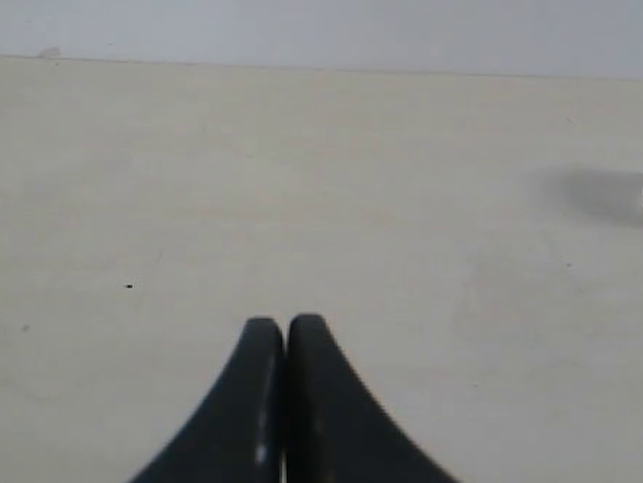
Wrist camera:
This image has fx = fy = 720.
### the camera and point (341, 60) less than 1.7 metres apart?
Yes

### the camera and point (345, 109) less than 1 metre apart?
Yes

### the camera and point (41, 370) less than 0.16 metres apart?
No

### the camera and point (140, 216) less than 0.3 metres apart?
No

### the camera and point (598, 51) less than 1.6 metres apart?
Yes

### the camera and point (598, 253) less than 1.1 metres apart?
Yes

